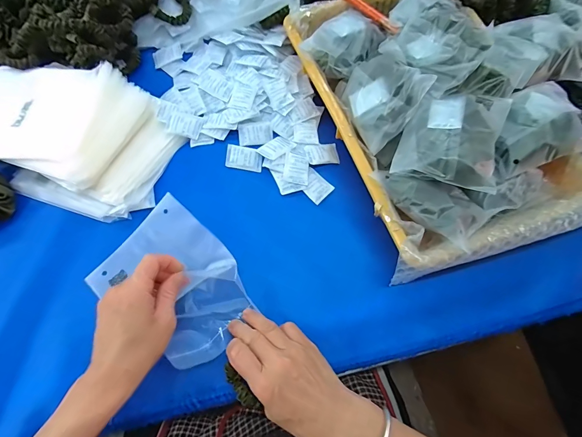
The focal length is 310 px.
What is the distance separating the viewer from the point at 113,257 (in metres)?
0.37

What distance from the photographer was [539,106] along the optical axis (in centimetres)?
35.1

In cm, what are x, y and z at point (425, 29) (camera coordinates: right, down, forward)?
(16.1, -22.5, 37.3)

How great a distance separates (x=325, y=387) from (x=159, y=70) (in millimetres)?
490

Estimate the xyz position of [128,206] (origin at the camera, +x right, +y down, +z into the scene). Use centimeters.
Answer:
(-19.4, -1.5, 37.4)

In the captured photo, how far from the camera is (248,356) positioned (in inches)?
11.17

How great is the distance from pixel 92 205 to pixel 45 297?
0.380 feet

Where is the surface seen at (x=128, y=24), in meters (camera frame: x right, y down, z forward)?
(-0.238, -0.283, 0.456)

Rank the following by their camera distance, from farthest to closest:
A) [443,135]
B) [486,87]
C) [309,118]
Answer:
[309,118]
[486,87]
[443,135]

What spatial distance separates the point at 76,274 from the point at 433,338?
0.41 m

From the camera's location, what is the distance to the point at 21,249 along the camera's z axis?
1.236ft

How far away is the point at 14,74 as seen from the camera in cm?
43.3

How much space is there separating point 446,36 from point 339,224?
24.8 cm

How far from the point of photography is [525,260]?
37.0 cm

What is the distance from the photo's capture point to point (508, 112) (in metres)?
0.36

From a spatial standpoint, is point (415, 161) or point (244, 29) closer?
point (415, 161)

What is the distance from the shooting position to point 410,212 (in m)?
0.34

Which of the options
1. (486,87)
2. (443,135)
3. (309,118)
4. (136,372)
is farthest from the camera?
(309,118)

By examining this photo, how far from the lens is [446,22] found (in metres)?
0.36

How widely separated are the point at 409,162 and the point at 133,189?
329mm

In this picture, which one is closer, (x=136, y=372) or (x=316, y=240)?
(x=136, y=372)

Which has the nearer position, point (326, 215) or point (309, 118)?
point (326, 215)

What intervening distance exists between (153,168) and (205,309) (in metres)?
0.19
